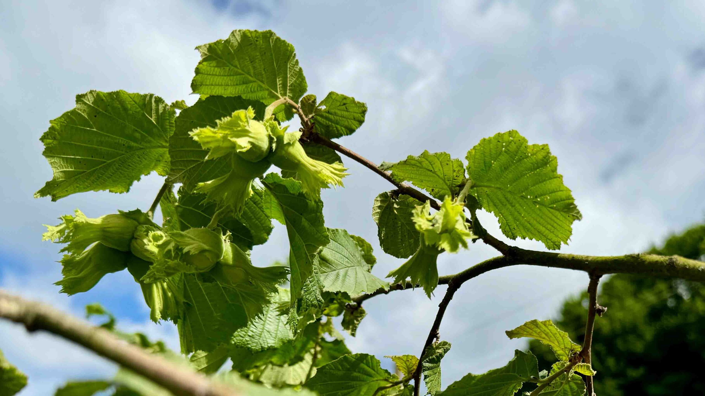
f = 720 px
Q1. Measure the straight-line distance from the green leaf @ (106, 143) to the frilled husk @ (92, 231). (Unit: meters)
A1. 0.062 metres

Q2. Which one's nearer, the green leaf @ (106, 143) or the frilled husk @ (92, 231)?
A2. the frilled husk

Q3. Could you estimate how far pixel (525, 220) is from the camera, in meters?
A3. 0.313 metres

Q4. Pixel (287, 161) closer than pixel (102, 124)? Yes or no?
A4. yes

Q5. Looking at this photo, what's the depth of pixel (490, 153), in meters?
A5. 0.295 metres

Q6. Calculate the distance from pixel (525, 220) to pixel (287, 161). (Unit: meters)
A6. 0.112 metres

